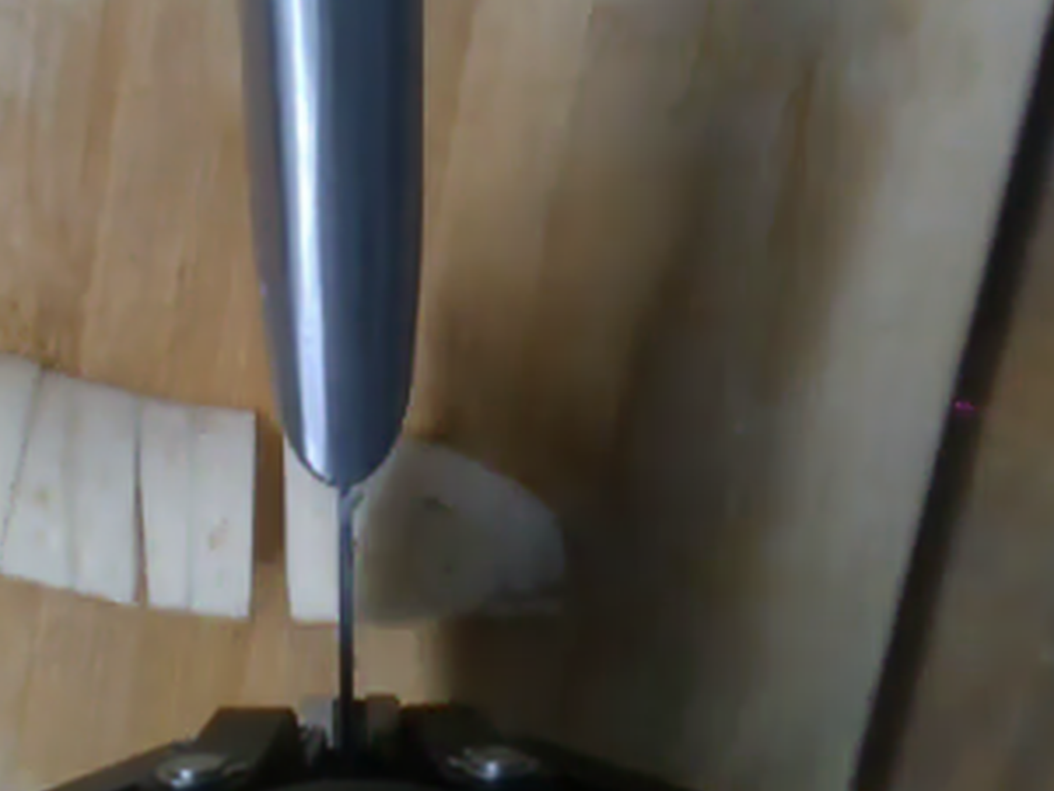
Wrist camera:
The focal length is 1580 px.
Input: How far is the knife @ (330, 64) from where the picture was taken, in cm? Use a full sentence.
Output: Measured from the camera, the knife @ (330, 64) is 14.3 centimeters away.
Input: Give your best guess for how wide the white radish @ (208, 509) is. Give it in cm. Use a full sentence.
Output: In reality, the white radish @ (208, 509) is 1.9 centimeters wide.
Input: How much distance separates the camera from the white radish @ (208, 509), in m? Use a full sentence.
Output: The camera is separated from the white radish @ (208, 509) by 0.276 meters.
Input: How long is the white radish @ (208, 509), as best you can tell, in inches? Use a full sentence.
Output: Physically, the white radish @ (208, 509) is about 1.4 inches in length.
